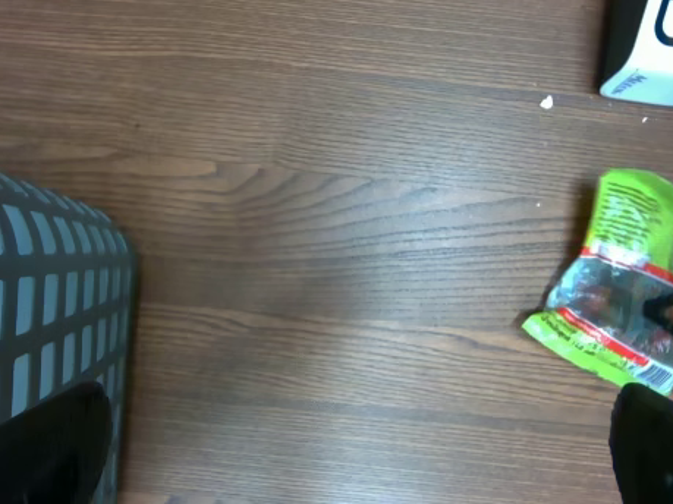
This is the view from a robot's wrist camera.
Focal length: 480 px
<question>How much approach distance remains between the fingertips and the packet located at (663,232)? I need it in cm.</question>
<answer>~28.5cm</answer>
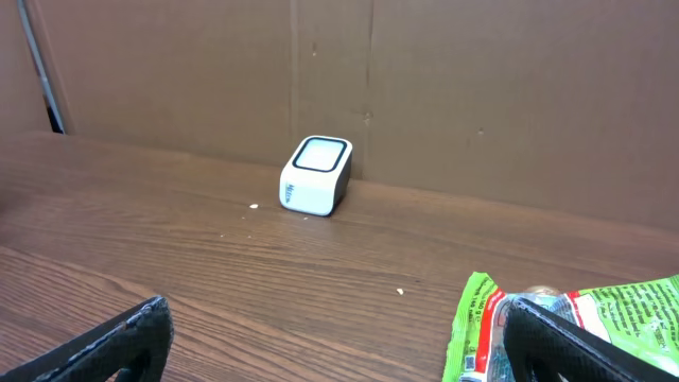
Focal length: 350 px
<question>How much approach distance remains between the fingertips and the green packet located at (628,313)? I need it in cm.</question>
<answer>~10.8cm</answer>
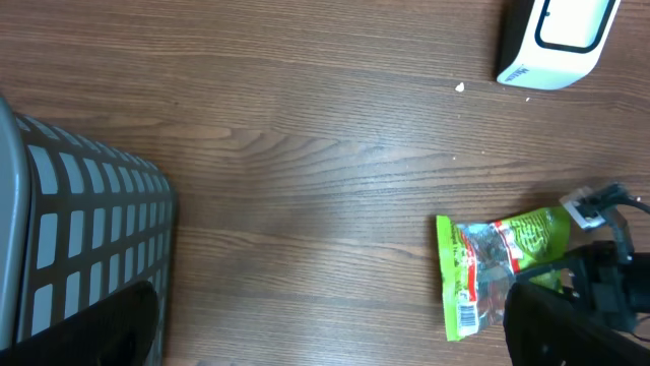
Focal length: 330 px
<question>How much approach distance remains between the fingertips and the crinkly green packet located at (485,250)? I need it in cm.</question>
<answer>~24.9cm</answer>
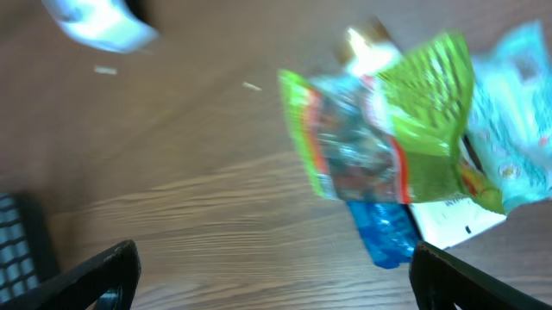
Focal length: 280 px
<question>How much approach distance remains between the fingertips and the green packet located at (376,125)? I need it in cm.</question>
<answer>~13.6cm</answer>
